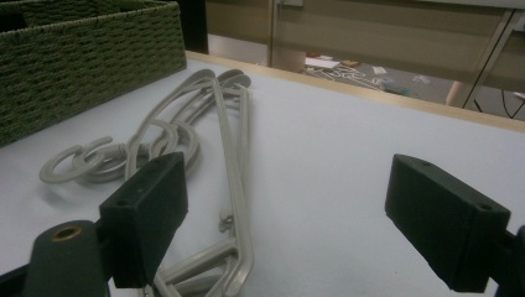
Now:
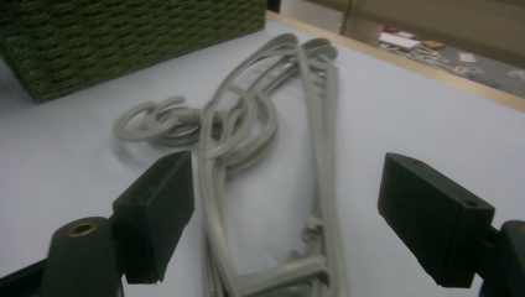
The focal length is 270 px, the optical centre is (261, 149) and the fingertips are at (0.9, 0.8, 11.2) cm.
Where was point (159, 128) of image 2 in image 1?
[87, 166]
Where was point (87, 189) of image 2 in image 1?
[15, 237]
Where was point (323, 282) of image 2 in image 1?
[235, 257]
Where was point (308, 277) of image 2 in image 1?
[223, 256]
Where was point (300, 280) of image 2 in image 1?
[216, 260]
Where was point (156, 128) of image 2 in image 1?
[84, 166]
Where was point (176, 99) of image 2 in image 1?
[103, 140]
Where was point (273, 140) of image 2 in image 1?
[195, 160]
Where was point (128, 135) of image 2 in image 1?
[55, 178]
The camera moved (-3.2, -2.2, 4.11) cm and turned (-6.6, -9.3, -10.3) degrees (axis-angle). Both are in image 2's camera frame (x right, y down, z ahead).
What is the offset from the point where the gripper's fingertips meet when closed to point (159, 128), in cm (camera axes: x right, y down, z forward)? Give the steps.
In image 1: (87, 166)
Lens distortion: small
With the camera's turn undone = (87, 166) rotated by (6.6, 9.3, 10.3) degrees = (145, 110)
Parallax in y = 110 - 128 = -18 px
Pixels from centre = 110 - 149 = -39 px
Depth = (focal length * move down - pixels from centre * move ahead) / parallax = (270 * (-2.2) - (-39) * 4.11) / (-18) = (-594 - (-160.29)) / (-18) = -433.71 / (-18) = 24.1 cm
Right of the camera = (x - centre x) * depth / focal length = (159 - 261) * 24.1 / 270 = -9.1 cm
Down from the camera = (y - centre y) * depth / focal length = (128 - 149) * 24.1 / 270 = -1.9 cm
Offset = (right, down, depth) - fingertips = (-9.1, -1.9, 24.1) - (0.9, 0.8, 11.2) = (-10.0, -2.7, 12.9) cm
Between the fingers? no
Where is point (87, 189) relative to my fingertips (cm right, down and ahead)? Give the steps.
In image 1: (15, 237)
Lens distortion: small
With the camera's turn undone = (15, 237) rotated by (6.6, 9.3, 10.3) degrees = (82, 160)
Parallax in y = 160 - 189 = -29 px
Pixels from centre = 160 - 149 = 11 px
Depth = (focal length * move down - pixels from centre * move ahead) / parallax = (270 * (-2.2) - 11 * 4.11) / (-29) = (-594 - 45.21) / (-29) = -639.21 / (-29) = 22.0 cm
Right of the camera ≈ -14.4 cm
Down from the camera ≈ 3.3 cm
Offset = (right, down, depth) - fingertips = (-14.4, 3.3, 22.0) - (0.9, 0.8, 11.2) = (-15.3, 2.5, 10.8) cm
Between the fingers? no
